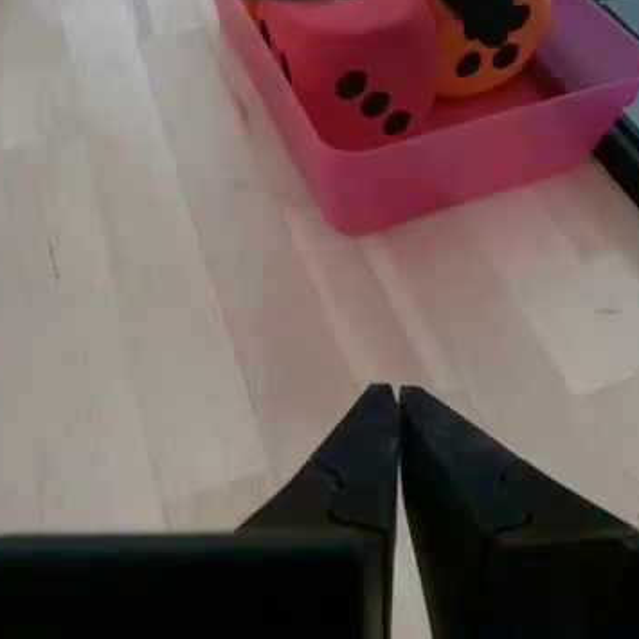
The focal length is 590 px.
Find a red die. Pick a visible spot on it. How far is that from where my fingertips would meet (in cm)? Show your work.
Where the fingertips would meet: pixel (403, 410), depth: about 10.9 cm
Red die: pixel (351, 38), depth: about 27.9 cm
Forward = object depth - fingertip depth = 27.9 - 10.9 = 17.0 cm
Right of the fingertips: about -0.8 cm
Down from the fingertips: about -14.9 cm
Total distance = sqrt(forward^2 + right^2 + down^2) = sqrt(17.0^2 + (-0.8)^2 + (-14.9)^2) = 22.6 cm
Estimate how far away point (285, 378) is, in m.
0.27
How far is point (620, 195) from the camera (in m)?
0.34
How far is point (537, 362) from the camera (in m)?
0.28
